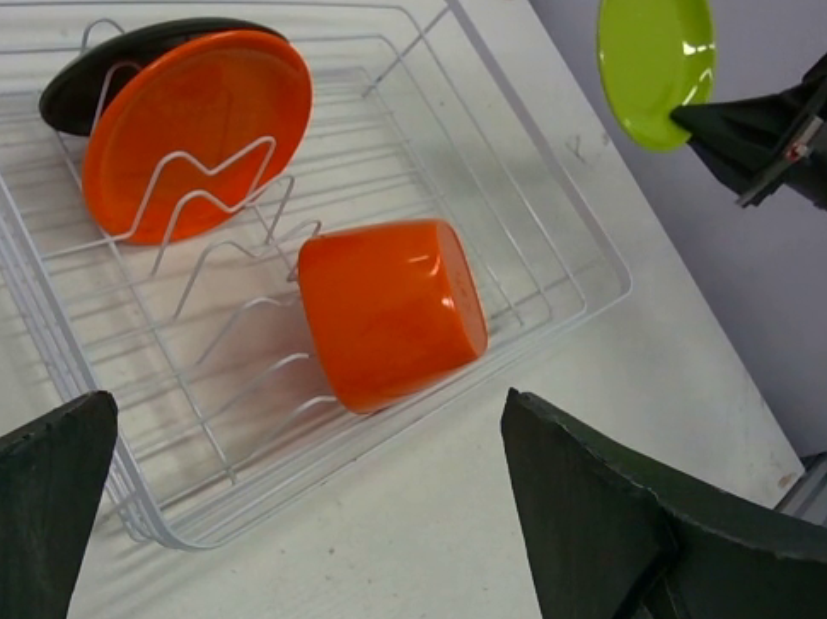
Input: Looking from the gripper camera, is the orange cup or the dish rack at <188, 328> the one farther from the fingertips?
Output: the dish rack
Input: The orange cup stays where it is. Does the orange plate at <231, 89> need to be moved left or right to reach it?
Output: right
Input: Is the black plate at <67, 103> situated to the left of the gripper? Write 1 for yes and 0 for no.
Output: 1
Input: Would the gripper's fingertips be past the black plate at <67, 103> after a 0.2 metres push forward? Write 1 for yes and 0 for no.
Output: 0
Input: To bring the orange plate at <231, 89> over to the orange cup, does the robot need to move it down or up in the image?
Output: down
